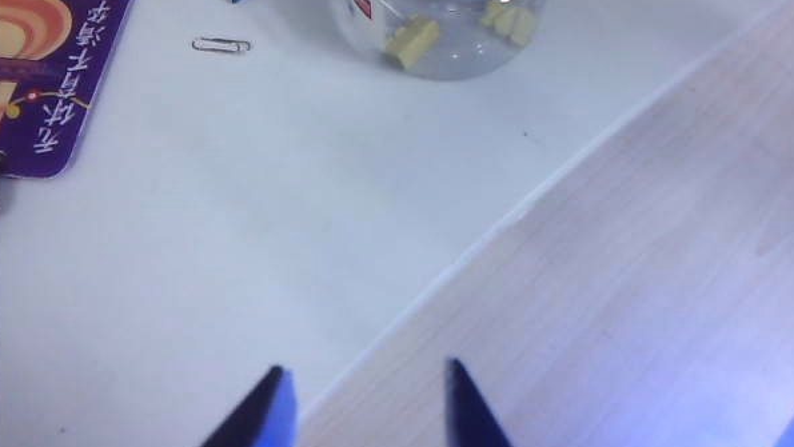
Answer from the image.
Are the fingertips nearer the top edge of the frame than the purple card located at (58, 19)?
No.
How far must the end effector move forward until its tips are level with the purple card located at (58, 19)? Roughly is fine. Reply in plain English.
I'd say 8 in.
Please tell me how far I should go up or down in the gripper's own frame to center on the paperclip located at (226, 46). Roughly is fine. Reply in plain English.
Move the gripper 1 in down.
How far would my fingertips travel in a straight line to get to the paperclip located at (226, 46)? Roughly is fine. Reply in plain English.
Looks like 9 in.
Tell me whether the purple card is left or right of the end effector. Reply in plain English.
The purple card? left.
